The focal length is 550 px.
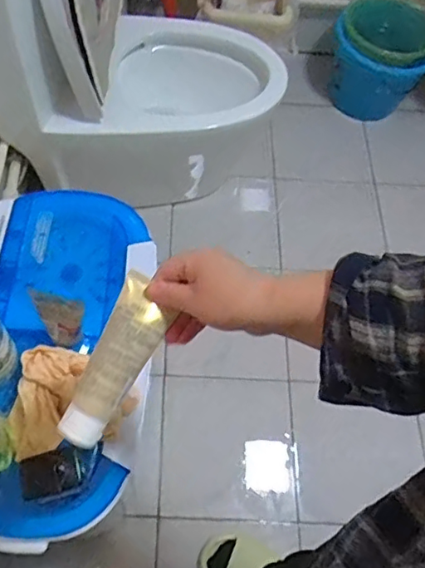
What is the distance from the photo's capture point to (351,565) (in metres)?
0.379

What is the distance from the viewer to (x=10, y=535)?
708mm

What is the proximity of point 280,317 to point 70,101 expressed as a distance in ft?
2.915

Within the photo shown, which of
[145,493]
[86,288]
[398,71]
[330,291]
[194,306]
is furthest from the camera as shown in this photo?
[398,71]

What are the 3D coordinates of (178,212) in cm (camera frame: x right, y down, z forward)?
(-10.9, -22.7, 169.8)

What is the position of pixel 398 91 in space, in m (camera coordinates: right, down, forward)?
(0.657, -0.679, 1.905)

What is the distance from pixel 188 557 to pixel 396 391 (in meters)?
0.921

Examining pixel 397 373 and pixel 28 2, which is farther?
pixel 28 2

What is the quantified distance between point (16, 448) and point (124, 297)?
1.117 ft

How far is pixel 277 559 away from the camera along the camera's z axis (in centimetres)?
118.3

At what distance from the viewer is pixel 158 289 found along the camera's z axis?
0.491 meters

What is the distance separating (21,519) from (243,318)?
1.527 ft

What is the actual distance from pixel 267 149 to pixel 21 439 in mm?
1207

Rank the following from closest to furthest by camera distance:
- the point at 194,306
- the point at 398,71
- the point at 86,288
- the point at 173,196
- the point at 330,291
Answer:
the point at 330,291, the point at 194,306, the point at 86,288, the point at 173,196, the point at 398,71

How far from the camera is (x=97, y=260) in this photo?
2.986 feet

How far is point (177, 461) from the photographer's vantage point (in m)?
1.328

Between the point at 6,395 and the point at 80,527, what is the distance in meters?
0.198

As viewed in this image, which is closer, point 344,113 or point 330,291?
point 330,291

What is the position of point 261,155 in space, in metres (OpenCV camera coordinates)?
(0.151, -0.392, 1.645)

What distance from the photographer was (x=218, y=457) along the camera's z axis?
1.351m

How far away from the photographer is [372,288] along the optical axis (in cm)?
41.7

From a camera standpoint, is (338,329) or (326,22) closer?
(338,329)

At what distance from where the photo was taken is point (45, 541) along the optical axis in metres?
0.720
